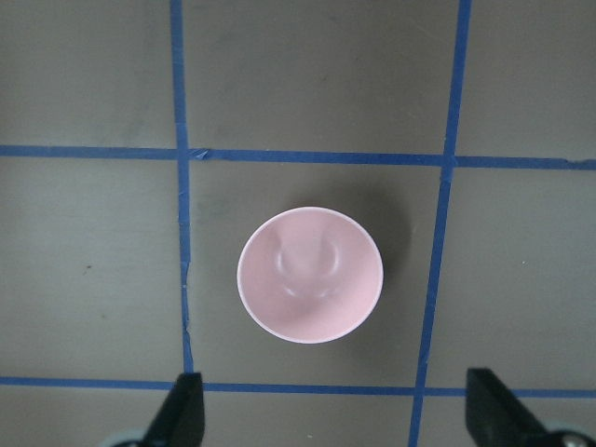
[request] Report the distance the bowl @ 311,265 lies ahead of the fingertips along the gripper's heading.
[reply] 245 millimeters
